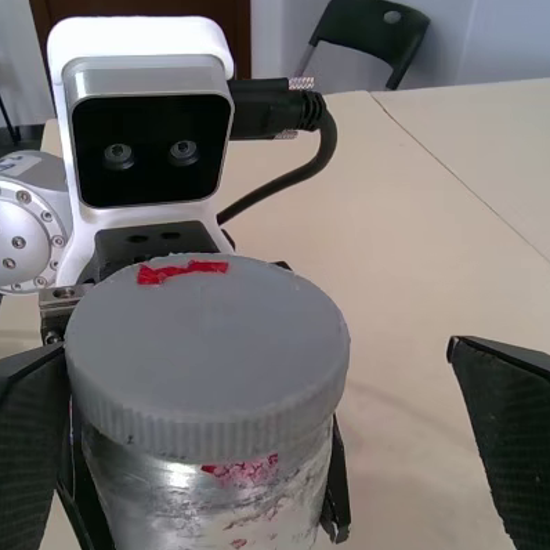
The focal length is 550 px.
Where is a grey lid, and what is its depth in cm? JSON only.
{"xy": [198, 366], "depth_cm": 8.5}
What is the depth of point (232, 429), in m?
0.077
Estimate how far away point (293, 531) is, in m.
0.099
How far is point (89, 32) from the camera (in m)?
0.133
